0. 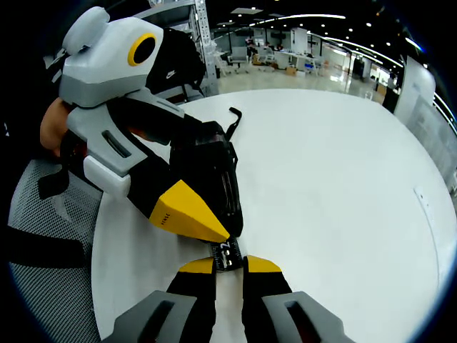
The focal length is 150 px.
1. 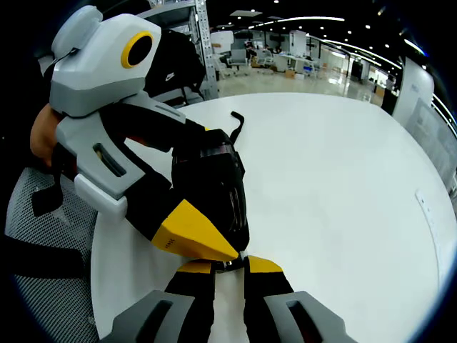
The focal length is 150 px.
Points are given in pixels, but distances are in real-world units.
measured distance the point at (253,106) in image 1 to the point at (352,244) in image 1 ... 33 cm.
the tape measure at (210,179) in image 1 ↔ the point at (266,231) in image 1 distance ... 8 cm.
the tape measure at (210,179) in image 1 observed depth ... 10 cm.
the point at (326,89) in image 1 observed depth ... 260 cm.
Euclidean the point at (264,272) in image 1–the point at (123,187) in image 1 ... 9 cm.
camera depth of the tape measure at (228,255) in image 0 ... 11 cm.
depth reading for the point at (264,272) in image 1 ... 8 cm.
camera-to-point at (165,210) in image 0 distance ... 8 cm.
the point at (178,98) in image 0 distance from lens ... 86 cm.
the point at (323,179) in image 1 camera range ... 17 cm.
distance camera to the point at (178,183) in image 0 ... 9 cm.
